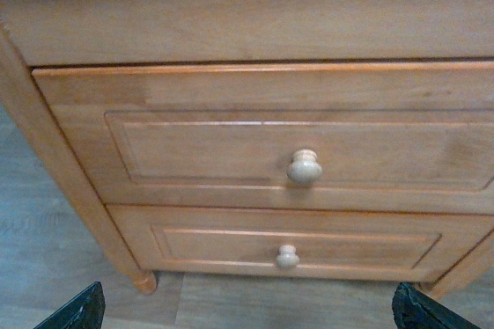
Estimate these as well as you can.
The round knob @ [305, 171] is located 17.0 cm from the end effector's fingertips.
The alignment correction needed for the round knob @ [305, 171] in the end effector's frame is 5.8 cm right and 3.0 cm down.
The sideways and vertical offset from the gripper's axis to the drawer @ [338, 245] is 12.4 cm right and 14.5 cm down.
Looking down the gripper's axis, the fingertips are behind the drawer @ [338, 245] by 22.7 cm.
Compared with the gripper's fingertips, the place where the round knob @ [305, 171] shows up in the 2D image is higher.
